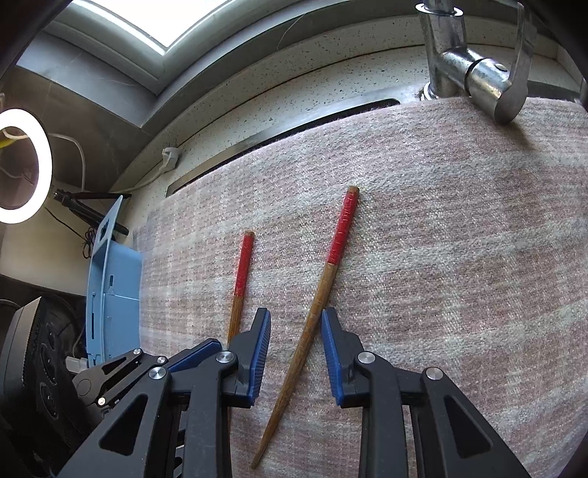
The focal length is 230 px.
Input: Give me the range from the camera to the light-blue plastic holder at (x=113, y=287).
Options: 22 cm | 12 cm
Output: 22 cm
Input: Tell me which of the point at (x=276, y=162) and the point at (x=134, y=125) sits nearer to the lens.
Options: the point at (x=276, y=162) | the point at (x=134, y=125)
Output: the point at (x=276, y=162)
Input: what depth is the point at (x=298, y=131) at
Options: 21 cm | 4 cm | 7 cm | 12 cm
Output: 21 cm
